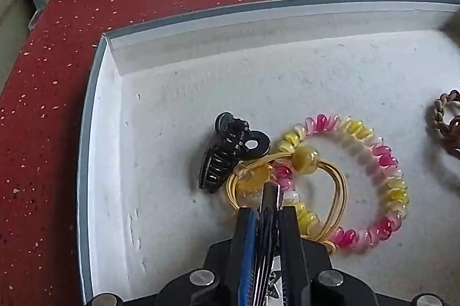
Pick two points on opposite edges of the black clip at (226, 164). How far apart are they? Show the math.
Physical size ≈ 3.6 cm
Edges: (212, 193), (248, 123)
Apparent size = sqrt((248 - 212)^2 + (193 - 123)^2) = 79 px
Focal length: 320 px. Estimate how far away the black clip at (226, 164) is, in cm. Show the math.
Depth = focal length * physical size / apparent size = 320 * 3.6 / 79 = 14.6 cm
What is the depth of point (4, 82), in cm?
56.4
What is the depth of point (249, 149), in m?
0.143
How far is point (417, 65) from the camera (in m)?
0.204
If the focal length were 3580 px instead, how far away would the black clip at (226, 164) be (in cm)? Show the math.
Depth = focal length * physical size / apparent size = 3580 * 3.6 / 79 = 163.1 cm
